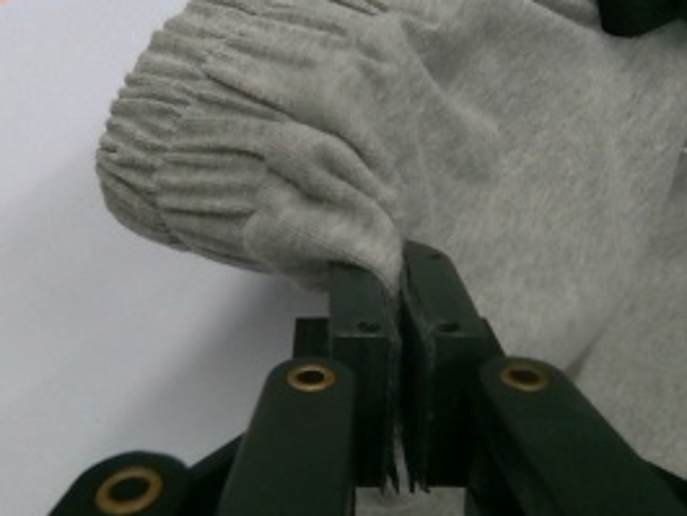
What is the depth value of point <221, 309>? around 20.1 cm
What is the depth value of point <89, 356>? around 18.5 cm
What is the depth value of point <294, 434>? around 6.1 cm
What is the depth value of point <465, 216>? around 13.5 cm
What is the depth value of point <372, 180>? around 10.2 cm
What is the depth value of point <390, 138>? around 11.4 cm
